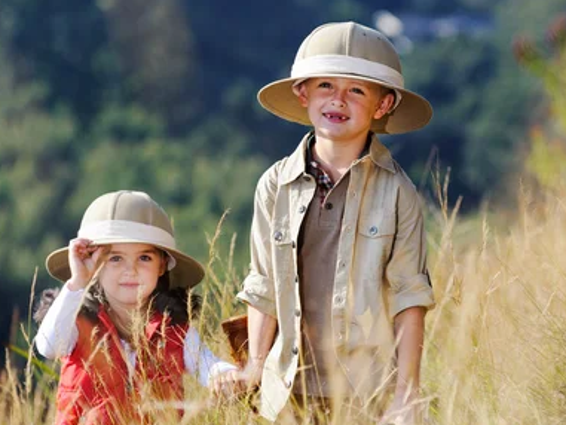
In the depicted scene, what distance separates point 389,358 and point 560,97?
12.2 m

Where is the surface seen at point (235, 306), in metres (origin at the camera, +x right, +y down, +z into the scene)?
(-0.16, 0.32, 7.82)

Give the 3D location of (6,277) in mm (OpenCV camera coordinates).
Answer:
(-7136, 1669, 59042)

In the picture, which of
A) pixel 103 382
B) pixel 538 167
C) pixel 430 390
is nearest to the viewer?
pixel 103 382

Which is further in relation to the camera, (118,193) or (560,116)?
(560,116)

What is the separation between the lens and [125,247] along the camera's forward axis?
588 cm

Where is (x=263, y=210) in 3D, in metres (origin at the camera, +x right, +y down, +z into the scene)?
(-0.05, -0.01, 5.57)

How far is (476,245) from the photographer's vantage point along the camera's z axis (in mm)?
7066

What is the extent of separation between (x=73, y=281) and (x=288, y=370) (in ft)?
2.18

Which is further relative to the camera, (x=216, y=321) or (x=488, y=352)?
(x=216, y=321)

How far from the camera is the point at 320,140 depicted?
18.2 feet

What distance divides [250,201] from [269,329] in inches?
2792

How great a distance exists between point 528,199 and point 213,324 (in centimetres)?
146

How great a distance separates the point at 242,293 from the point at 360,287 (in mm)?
346

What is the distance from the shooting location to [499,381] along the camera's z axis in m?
5.31

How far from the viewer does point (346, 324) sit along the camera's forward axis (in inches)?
203

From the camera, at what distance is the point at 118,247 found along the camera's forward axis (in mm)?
5878

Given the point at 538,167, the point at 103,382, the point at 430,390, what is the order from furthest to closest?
the point at 538,167 > the point at 430,390 > the point at 103,382

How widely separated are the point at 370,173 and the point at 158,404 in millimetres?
796

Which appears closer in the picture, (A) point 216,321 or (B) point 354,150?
(B) point 354,150

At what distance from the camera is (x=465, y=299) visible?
16.7ft

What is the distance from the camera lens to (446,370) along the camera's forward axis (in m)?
6.05

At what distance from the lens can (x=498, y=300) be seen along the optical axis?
6.67 m
